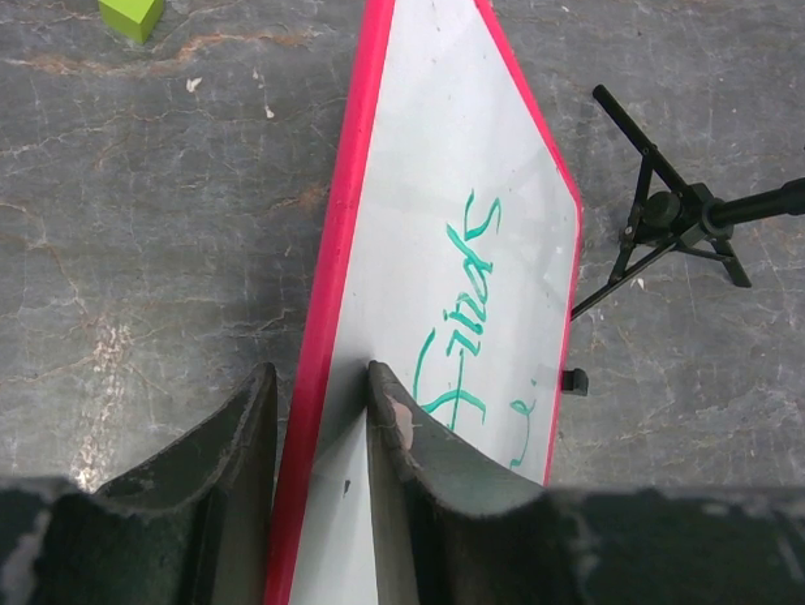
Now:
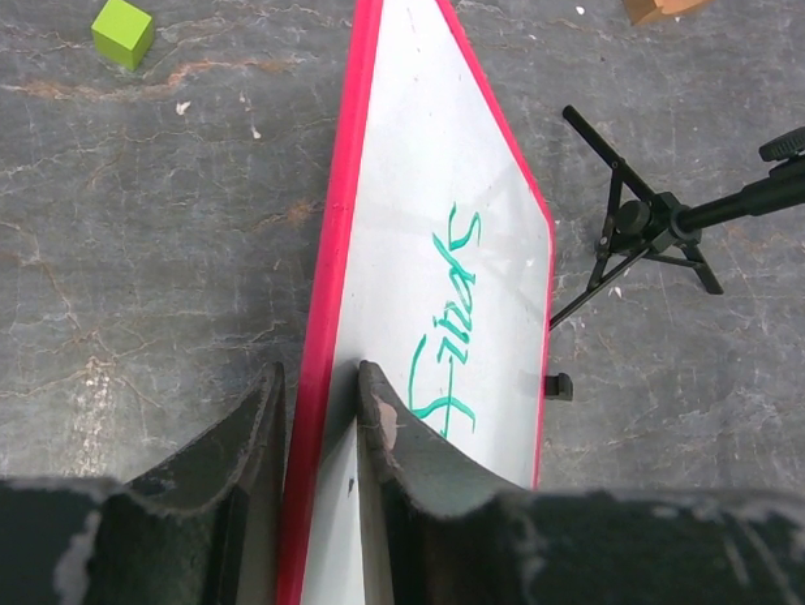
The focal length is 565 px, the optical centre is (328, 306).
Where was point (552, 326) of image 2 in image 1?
[573, 317]
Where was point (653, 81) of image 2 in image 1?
[692, 58]
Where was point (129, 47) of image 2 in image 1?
[137, 20]
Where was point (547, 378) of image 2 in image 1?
[564, 371]
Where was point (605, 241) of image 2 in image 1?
[630, 231]
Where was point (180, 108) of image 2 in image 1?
[190, 85]
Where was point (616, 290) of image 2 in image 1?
[639, 281]
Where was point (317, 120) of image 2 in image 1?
[333, 99]
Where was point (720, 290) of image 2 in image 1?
[748, 283]
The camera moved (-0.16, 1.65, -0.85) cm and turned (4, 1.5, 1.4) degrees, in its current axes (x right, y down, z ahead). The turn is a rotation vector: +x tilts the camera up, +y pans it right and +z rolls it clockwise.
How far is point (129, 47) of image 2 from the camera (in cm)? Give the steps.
Same point in image 1: (137, 20)
Lens distortion: small
With the camera's turn undone = (137, 20) rotated by (-4, -1.5, -1.4) degrees = (120, 70)
Shift in y = 70 - 47 = 23 px
Pixels from centre = 70 - 306 = -236 px
Depth = (focal length * move down - pixels from centre * move ahead) / shift = (565 * 1.65 - (-236) * (-0.85)) / 23 = (932.25 - 200.6) / 23 = 731.65 / 23 = 31.8 cm
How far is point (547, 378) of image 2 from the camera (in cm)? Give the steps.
Same point in image 1: (564, 371)
Lens distortion: small
With the camera's turn undone = (564, 371) rotated by (-4, -1.5, -1.4) degrees = (551, 405)
Shift in y = 405 - 378 = 27 px
Pixels from centre = 405 - 306 = 99 px
Depth = (focal length * move down - pixels from centre * move ahead) / shift = (565 * 1.65 - 99 * (-0.85)) / 27 = (932.25 - (-84.15)) / 27 = 1016.4 / 27 = 37.6 cm
